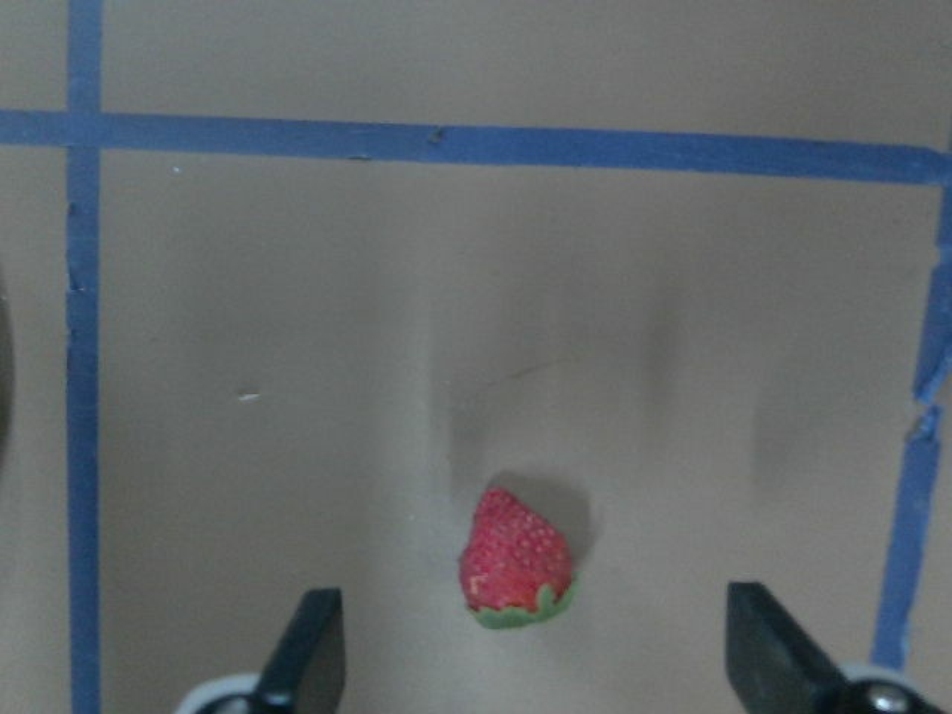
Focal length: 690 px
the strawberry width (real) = 28 mm
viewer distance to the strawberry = 172 mm
